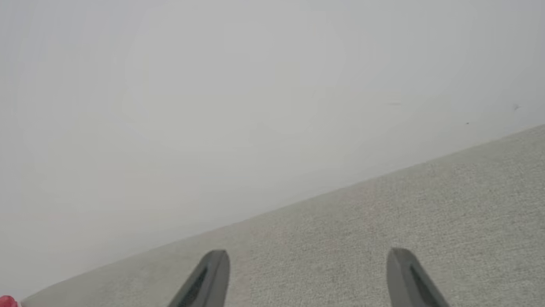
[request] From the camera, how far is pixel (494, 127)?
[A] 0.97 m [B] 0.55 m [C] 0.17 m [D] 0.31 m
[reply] [B]
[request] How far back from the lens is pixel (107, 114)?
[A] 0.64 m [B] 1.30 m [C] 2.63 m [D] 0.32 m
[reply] [A]
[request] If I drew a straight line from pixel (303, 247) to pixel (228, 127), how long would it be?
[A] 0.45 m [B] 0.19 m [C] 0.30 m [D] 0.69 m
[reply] [C]
